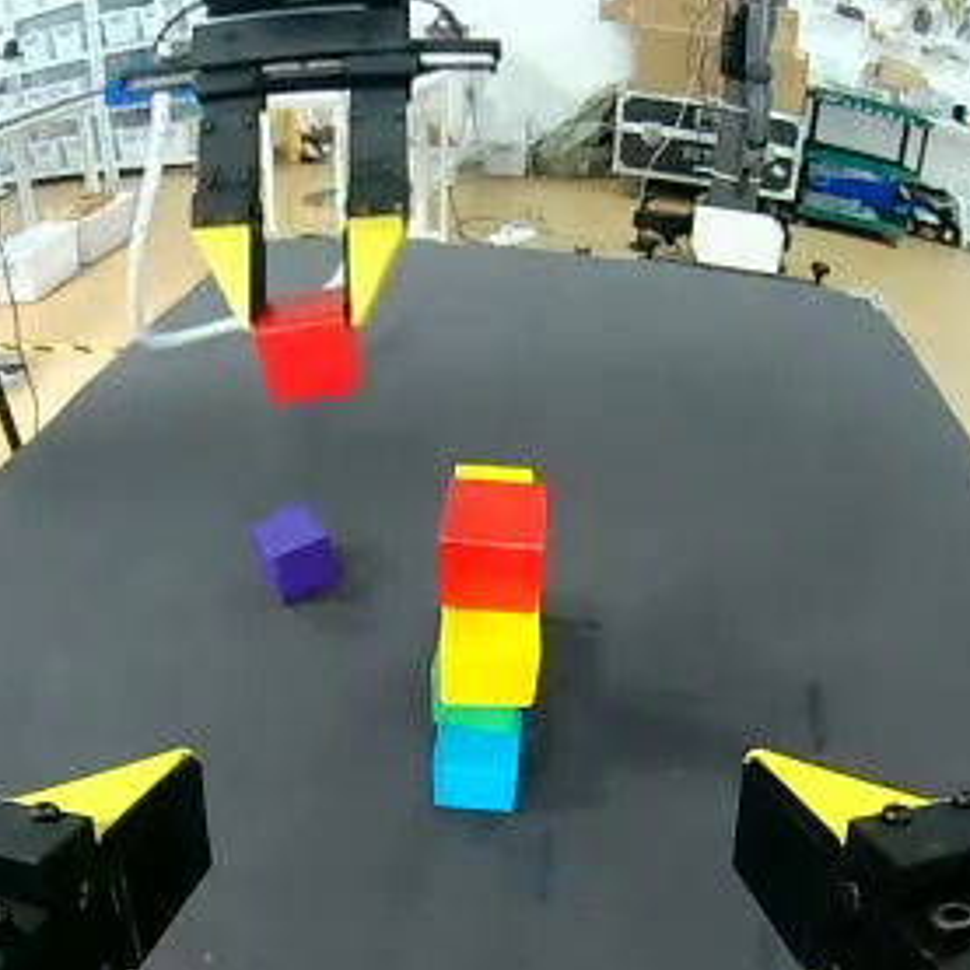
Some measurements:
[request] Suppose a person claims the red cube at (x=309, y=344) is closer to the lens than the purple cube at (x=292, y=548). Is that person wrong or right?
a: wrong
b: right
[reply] b
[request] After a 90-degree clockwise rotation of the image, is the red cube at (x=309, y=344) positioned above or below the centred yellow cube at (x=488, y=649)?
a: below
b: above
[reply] b
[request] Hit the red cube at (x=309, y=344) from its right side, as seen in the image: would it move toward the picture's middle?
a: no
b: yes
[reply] a
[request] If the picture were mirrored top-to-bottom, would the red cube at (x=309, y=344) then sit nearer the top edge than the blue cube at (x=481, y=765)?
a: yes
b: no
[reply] b
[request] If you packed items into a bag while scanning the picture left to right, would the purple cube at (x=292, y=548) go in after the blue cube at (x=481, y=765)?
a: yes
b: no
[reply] b
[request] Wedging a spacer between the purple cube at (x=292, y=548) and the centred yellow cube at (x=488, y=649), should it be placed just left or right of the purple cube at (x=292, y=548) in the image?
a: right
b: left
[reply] a
